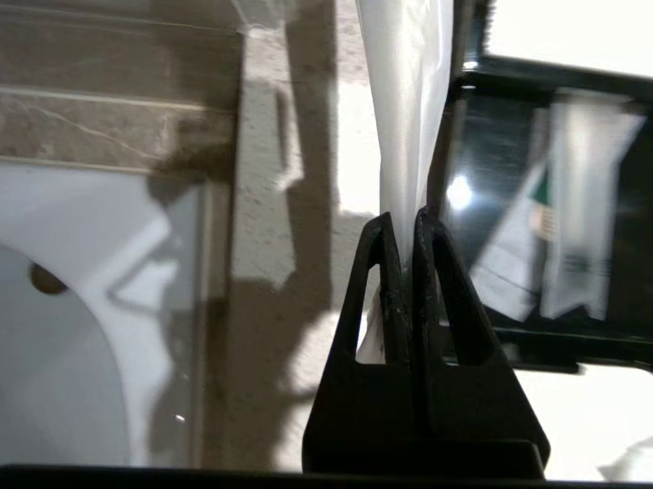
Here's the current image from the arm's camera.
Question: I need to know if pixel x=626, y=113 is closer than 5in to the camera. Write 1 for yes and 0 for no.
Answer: 0

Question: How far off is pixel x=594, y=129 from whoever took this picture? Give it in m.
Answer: 0.236m

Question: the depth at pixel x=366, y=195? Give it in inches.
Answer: 10.5in

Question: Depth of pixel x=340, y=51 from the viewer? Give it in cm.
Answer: 27.1cm

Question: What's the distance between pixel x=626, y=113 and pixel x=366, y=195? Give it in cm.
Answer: 15.5cm

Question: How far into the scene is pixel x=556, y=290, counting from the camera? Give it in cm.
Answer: 24.8cm

